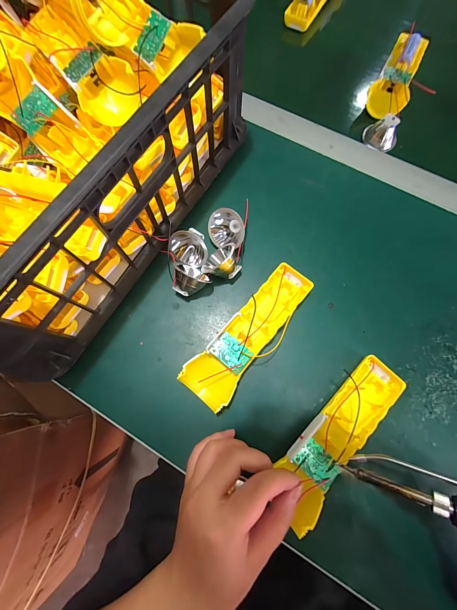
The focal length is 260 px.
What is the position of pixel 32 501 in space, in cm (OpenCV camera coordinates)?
(-31.5, 31.6, 42.2)

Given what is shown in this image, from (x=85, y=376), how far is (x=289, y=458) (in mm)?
215

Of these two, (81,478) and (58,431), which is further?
(81,478)

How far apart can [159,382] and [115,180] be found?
7.56 inches

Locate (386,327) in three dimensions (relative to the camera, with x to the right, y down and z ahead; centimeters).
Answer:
(17.0, 2.4, 28.2)

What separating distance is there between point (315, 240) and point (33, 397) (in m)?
0.56

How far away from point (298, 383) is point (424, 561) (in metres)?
0.18

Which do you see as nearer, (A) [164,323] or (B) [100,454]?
(A) [164,323]

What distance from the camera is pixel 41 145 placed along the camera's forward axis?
0.24 m

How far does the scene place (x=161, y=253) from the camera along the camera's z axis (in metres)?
0.30

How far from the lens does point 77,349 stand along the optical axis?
270 millimetres

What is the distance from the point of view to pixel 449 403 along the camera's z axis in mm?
260

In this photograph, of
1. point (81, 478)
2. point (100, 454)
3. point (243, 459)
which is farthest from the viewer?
point (100, 454)

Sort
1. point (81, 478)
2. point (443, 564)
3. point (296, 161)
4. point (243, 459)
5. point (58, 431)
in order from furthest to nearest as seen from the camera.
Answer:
point (81, 478)
point (58, 431)
point (296, 161)
point (443, 564)
point (243, 459)

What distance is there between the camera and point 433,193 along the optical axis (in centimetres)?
32.8

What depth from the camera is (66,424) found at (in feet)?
1.68

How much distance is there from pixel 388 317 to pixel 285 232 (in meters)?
0.15

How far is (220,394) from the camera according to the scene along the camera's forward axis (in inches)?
10.04

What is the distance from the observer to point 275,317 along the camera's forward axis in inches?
11.10

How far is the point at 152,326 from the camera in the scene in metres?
0.29

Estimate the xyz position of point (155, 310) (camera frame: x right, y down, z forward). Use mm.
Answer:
(-80, 6, 290)

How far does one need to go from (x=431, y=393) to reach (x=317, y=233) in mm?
208

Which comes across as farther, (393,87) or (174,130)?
(393,87)
